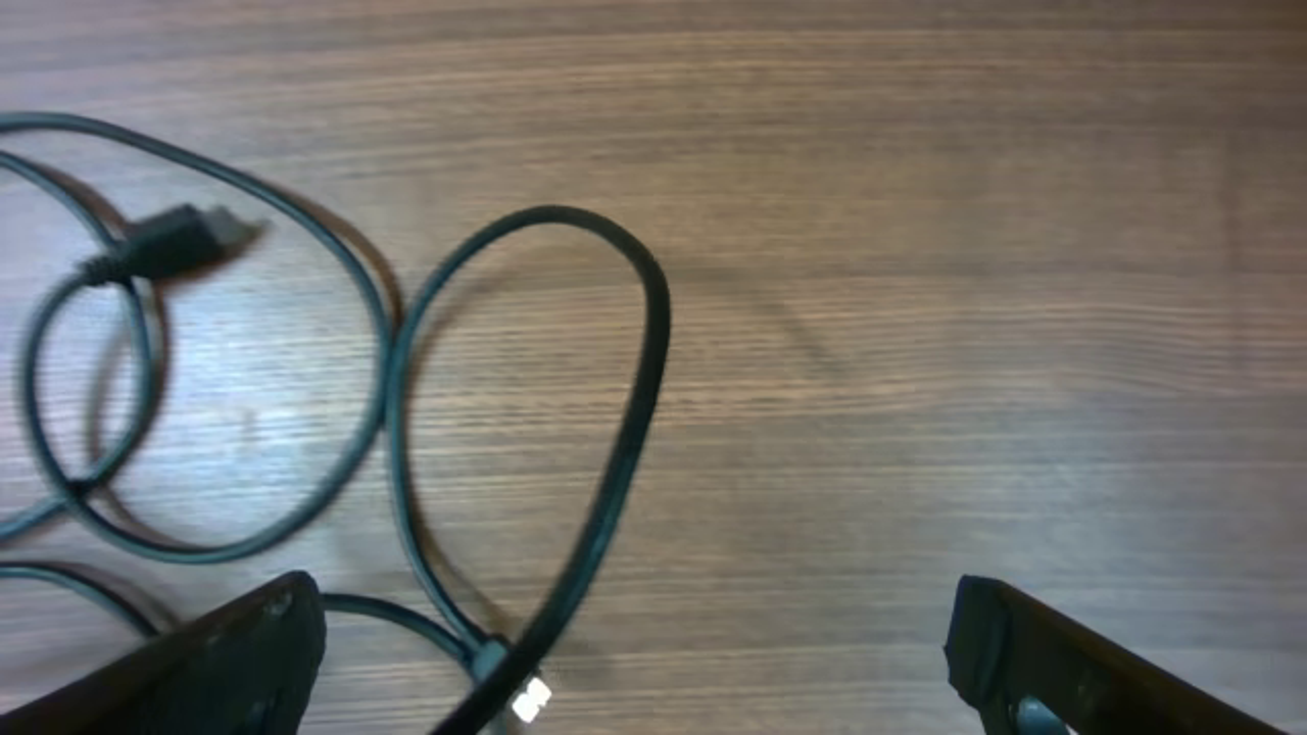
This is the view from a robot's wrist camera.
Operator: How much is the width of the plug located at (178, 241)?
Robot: About 2.3 centimeters
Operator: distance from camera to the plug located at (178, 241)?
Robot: About 23.3 centimeters
